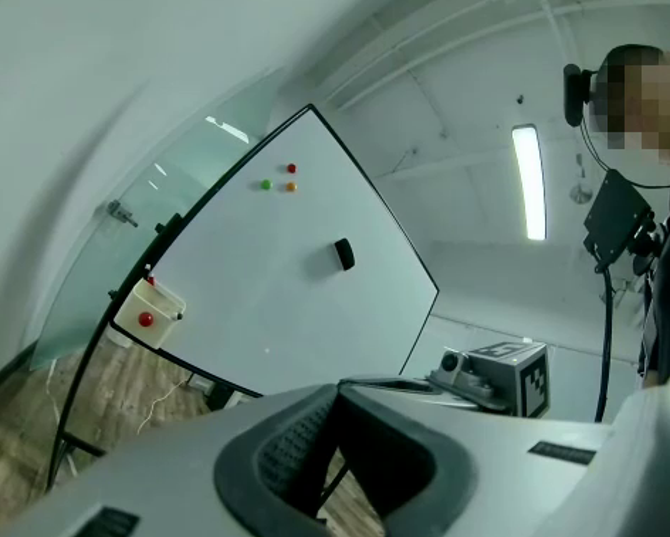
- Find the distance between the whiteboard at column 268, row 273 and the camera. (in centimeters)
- 62.3 centimeters.
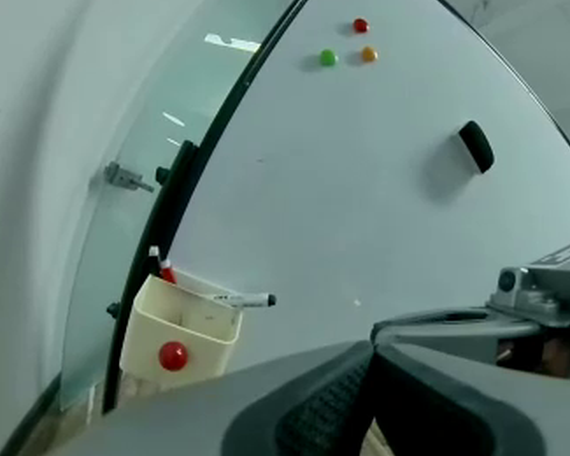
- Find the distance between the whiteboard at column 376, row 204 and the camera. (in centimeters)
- 42.2 centimeters.
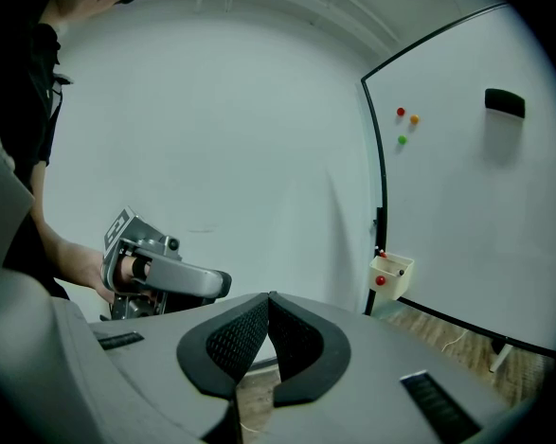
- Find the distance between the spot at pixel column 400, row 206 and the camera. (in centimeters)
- 40.7 centimeters.
